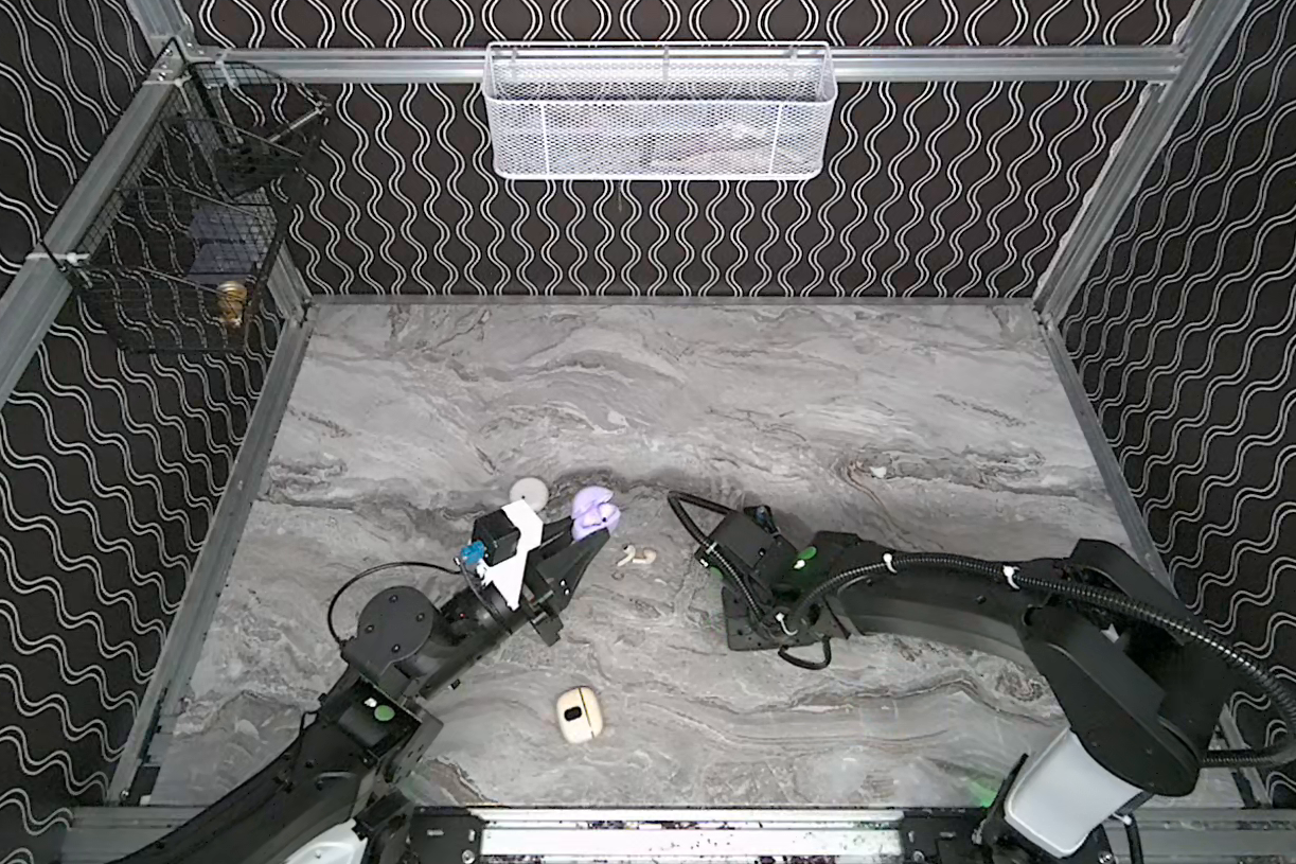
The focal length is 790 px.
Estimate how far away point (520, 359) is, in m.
1.158
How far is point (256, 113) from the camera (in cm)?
102.0
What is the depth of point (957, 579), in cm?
55.3
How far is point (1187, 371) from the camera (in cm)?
95.6
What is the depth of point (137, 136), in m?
0.834
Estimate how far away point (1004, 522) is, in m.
0.997
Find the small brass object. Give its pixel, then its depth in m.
(229, 293), 0.832 m
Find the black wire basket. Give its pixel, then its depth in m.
(187, 221), 0.946 m
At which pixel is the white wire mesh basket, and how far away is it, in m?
(632, 112), 1.039 m
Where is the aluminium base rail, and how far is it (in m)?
(536, 862), 0.770 m
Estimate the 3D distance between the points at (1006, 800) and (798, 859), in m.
0.221
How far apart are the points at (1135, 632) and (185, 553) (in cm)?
99.8
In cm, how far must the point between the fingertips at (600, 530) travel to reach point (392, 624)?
20.6
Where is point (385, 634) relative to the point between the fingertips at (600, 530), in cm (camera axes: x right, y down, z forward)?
-15.3, 5.1, -13.8
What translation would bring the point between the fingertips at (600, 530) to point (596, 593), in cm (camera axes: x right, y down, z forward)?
-1.4, 11.2, 20.8
